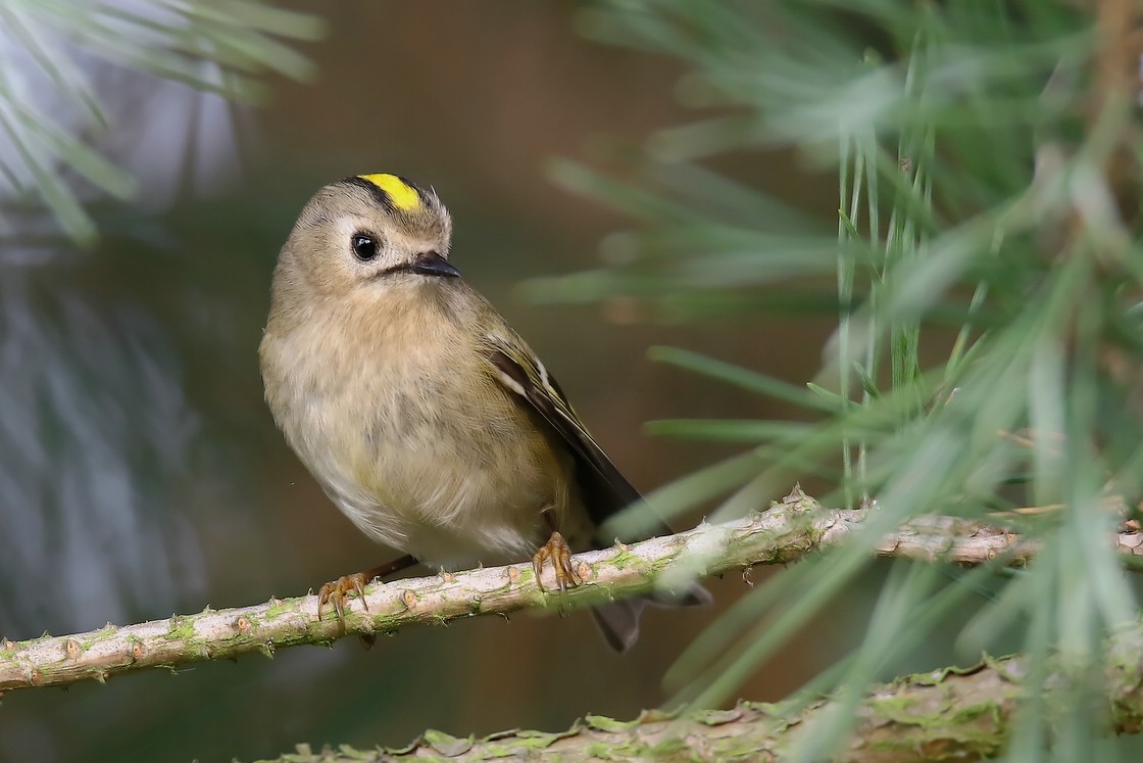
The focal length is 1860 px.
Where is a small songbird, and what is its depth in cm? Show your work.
Pixel: (428, 400)
Opposite edges: (297, 222), (616, 648)
Apparent size = sqrt((616 - 297)^2 + (648 - 222)^2) = 532 px
Actual size ≈ 7.0 cm
Depth = focal length * actual size / apparent size = 1860 * 7.0 / 532 = 24.5 cm
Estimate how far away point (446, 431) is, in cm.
23.8
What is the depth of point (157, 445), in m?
0.229
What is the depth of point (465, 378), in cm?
24.2
